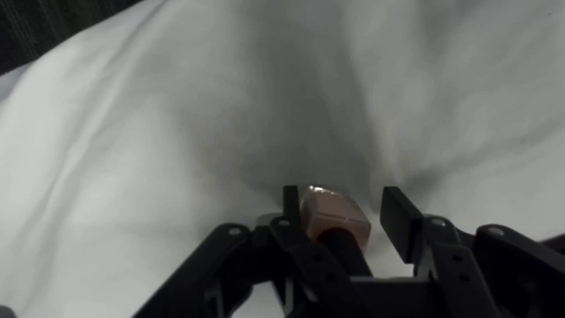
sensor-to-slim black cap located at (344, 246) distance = 129 mm
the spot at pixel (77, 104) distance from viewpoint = 164 mm
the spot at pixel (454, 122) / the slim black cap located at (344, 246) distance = 99 mm
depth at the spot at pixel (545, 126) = 177 mm
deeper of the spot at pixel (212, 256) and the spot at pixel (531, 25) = The spot at pixel (531, 25)
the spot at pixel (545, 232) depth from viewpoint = 190 mm
